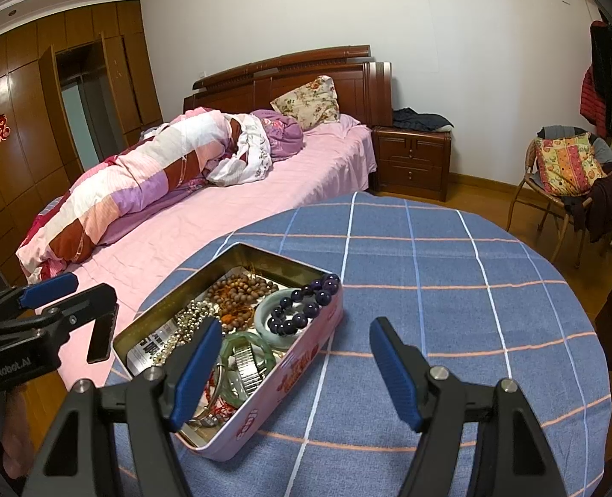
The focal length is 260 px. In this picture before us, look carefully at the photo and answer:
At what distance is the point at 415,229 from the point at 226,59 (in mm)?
2513

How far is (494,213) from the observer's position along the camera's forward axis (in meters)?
1.423

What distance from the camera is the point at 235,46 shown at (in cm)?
180.7

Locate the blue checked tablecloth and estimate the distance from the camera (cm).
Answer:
(450, 304), 25.0 cm

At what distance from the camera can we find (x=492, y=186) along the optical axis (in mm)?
1672

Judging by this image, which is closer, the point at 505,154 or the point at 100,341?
the point at 100,341

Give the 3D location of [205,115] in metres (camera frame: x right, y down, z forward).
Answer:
(-0.422, -0.575, 0.960)

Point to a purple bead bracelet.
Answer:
(305, 304)

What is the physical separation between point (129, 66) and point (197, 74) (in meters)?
0.913

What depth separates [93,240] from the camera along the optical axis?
0.705 meters

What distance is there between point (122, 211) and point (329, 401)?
0.929 meters

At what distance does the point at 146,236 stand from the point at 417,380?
0.891 m

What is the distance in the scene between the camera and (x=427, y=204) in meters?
0.406

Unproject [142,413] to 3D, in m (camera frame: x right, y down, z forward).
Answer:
(-0.043, 0.045, 0.050)

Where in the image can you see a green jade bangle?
(232, 346)

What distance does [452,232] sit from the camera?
34.1 cm

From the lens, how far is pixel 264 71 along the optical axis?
5.897 ft

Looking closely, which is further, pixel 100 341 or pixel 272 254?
pixel 100 341

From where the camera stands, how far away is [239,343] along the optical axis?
0.212 metres

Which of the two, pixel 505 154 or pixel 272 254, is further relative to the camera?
pixel 505 154

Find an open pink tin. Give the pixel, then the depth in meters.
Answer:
(263,404), 0.169 meters
